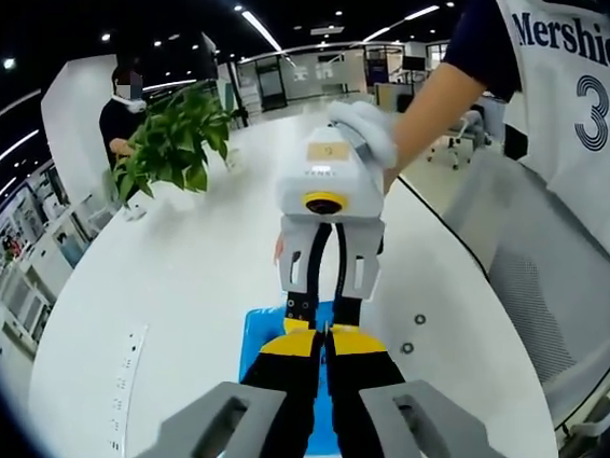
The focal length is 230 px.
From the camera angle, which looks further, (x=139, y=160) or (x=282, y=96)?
(x=282, y=96)

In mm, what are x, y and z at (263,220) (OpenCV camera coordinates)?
(-93, -19, 505)

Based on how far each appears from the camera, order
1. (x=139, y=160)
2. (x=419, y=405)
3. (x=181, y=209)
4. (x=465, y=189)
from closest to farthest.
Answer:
(x=419, y=405) < (x=465, y=189) < (x=139, y=160) < (x=181, y=209)

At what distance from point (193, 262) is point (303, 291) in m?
0.34

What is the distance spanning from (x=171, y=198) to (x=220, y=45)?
17.509 feet

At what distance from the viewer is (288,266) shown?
187 mm

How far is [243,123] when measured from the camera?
1.69 m

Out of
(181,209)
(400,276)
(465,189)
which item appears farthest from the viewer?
(181,209)

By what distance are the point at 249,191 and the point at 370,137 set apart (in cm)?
55.4

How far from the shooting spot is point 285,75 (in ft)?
17.12

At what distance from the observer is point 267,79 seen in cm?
528.5

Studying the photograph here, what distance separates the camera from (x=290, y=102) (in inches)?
220.45

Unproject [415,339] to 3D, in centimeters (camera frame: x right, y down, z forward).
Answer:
(13.4, 13.8, 23.2)

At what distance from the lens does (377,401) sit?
4.8 centimetres

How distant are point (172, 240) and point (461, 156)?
9.798 feet

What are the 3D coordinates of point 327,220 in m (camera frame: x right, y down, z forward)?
(0.017, -0.007, 0.179)

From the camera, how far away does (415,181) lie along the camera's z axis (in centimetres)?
198.1

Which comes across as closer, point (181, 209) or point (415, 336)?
point (415, 336)

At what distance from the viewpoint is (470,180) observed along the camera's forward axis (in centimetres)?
33.7

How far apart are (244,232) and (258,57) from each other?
6594 millimetres

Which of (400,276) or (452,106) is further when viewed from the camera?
(400,276)

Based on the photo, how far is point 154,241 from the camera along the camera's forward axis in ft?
1.73

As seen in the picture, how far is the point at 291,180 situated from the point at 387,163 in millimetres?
64
